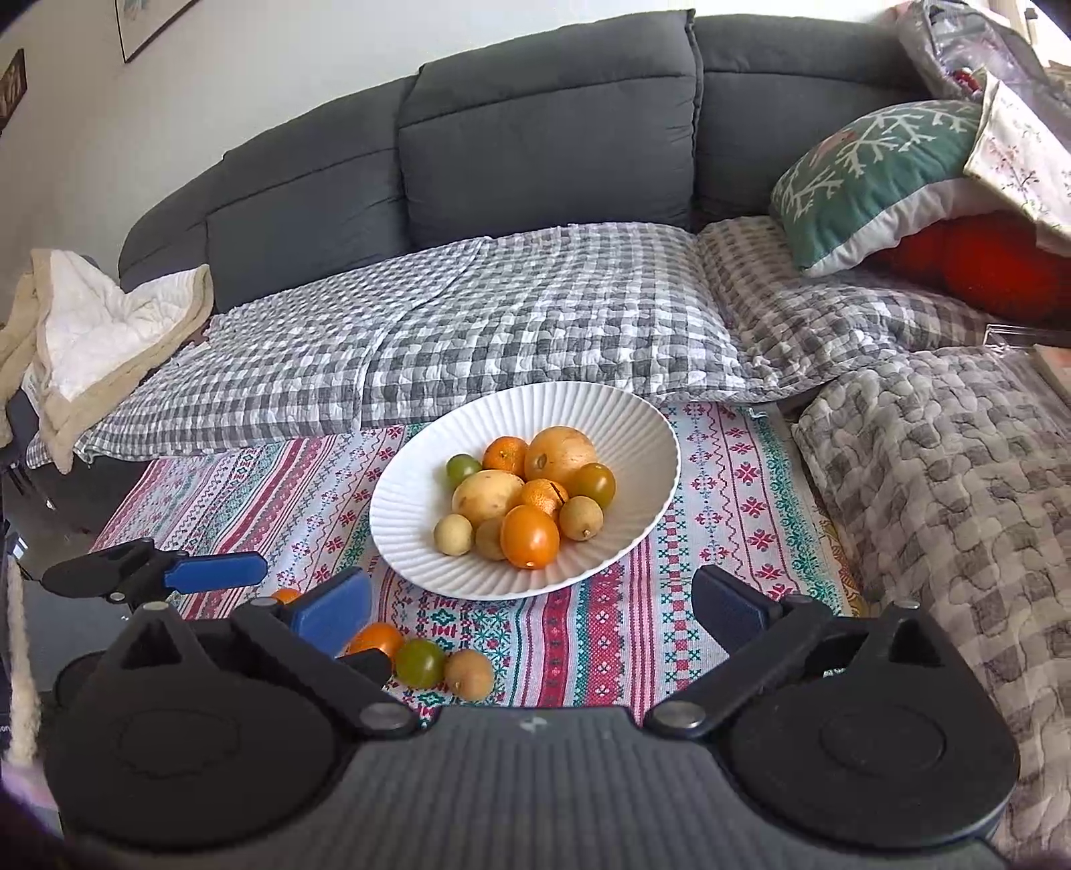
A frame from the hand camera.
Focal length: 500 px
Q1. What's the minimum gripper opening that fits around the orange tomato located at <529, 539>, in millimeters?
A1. I'd estimate 32 mm.

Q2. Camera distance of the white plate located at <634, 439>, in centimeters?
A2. Maybe 34.4 cm.

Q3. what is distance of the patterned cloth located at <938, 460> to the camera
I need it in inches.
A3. Estimated at 8.5 in.

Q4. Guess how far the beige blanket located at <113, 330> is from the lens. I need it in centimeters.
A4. Looks like 96.9 cm.

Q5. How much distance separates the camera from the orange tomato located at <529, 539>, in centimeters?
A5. 26.8 cm.

